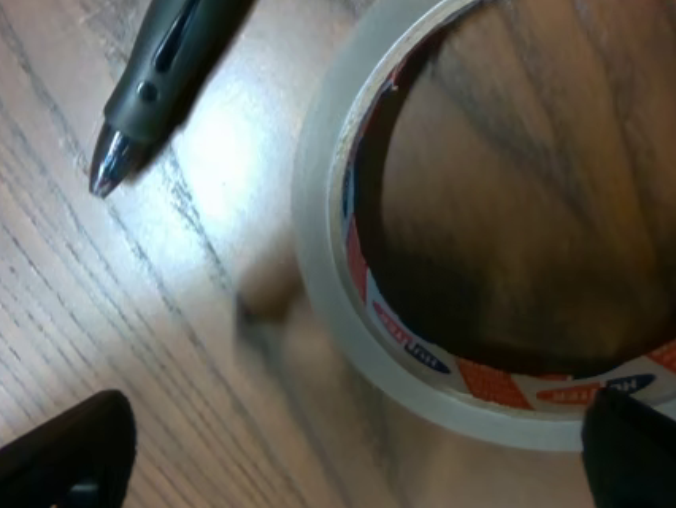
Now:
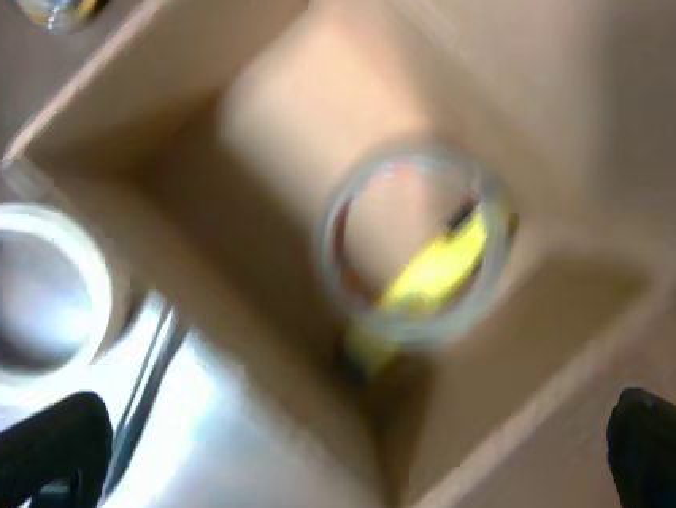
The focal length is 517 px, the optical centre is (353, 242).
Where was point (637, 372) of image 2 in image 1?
out of view
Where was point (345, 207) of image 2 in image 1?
out of view
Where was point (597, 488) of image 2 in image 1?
out of view
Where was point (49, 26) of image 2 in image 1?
out of view
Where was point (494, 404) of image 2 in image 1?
out of view
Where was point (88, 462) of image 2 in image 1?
on the gripper
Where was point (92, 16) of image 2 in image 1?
out of view
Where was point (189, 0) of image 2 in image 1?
out of view
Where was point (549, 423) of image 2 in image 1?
out of view
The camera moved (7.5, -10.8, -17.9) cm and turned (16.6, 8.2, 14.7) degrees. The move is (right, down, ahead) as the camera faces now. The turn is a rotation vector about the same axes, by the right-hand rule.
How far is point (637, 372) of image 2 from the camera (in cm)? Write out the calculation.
In image 1: out of view, so can't triangulate
Estimated depth ~ 27.5 cm
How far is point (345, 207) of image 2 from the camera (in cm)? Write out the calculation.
In image 1: out of view, so can't triangulate
Estimated depth ~ 26.3 cm
